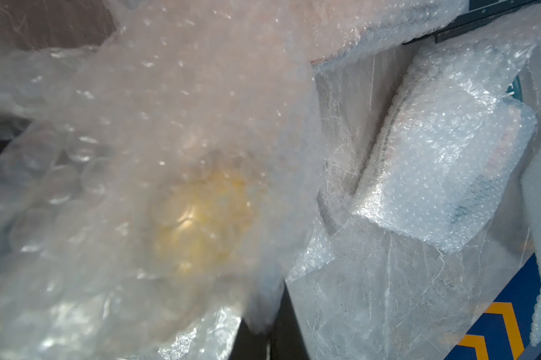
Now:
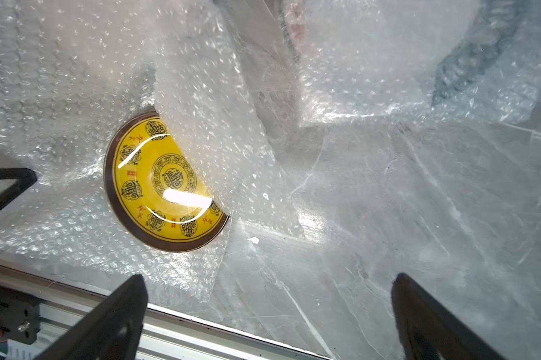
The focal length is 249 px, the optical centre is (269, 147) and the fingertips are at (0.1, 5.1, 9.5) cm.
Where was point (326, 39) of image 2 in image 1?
[412, 164]
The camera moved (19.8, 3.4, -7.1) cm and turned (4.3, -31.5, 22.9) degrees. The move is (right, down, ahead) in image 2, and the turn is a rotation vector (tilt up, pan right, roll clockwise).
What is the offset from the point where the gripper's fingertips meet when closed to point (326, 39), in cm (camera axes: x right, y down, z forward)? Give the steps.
Same point in image 1: (412, 164)
Lens distortion: small
Without the rotation = (412, 164) rotated by (-4.3, 31.5, -22.9) degrees = (713, 59)
Disparity in x = 713 - 326 = 387 px
Pixels from centre = 713 - 269 = 444 px
Depth = (focal length * move right - pixels from centre * move ahead) / disparity = (249 * 19.8 - 444 * (-7.1)) / 387 = (4930.2 - (-3152.4)) / 387 = 8082.6 / 387 = 20.9 cm
Right of the camera: about 4.7 cm
Down from the camera: about -8.4 cm
Offset = (right, down, depth) - fingertips = (4.7, -8.4, 20.9) - (0.1, 5.1, 9.5) = (4.6, -13.5, 11.4) cm
Would closing now pinch that exact spot? no
